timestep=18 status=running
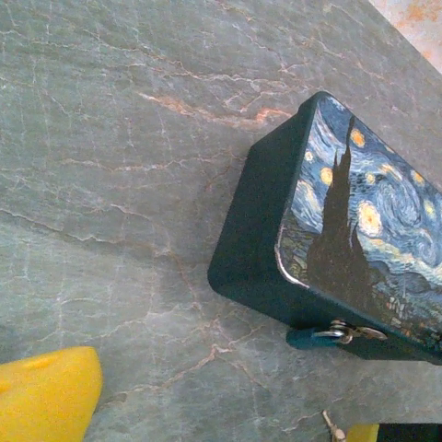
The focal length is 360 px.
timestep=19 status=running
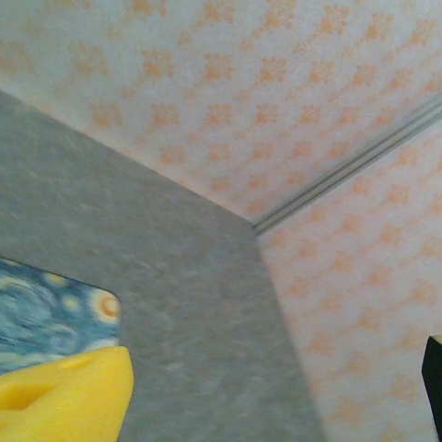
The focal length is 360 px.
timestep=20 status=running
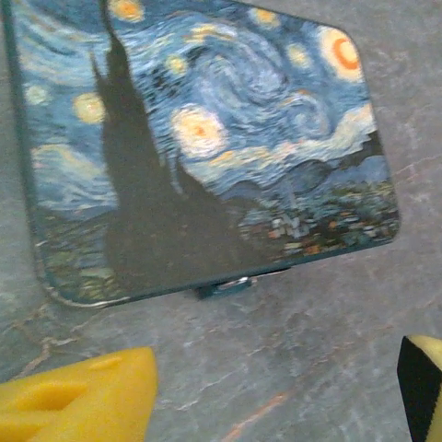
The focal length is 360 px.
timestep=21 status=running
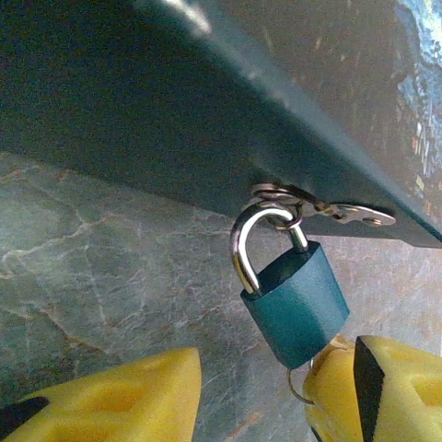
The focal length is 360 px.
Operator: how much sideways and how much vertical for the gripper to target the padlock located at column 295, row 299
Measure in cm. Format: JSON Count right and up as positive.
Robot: {"right_cm": 0.5, "up_cm": 1.5}
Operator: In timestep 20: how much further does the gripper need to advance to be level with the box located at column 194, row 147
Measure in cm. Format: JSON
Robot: {"value_cm": 7.3}
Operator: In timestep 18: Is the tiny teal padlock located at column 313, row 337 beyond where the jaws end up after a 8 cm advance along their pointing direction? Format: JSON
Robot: {"value": true}
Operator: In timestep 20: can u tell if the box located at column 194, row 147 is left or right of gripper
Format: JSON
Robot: {"value": "left"}
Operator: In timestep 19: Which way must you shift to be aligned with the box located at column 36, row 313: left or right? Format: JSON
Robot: {"value": "left"}
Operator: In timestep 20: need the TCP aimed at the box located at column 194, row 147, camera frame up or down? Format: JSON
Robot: {"value": "up"}
